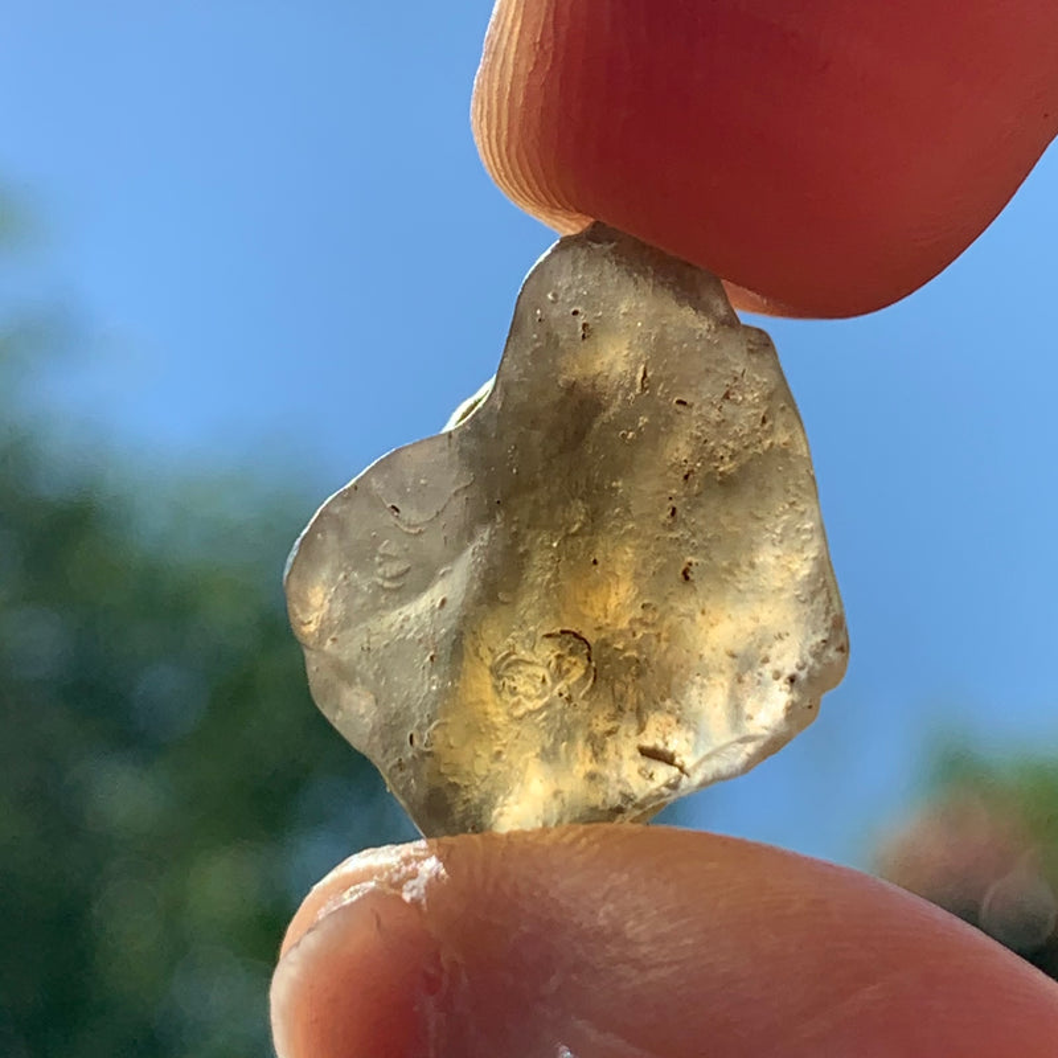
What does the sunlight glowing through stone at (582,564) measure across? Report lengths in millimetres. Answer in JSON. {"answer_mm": 23}
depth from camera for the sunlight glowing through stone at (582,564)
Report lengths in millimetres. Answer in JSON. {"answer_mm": 66}
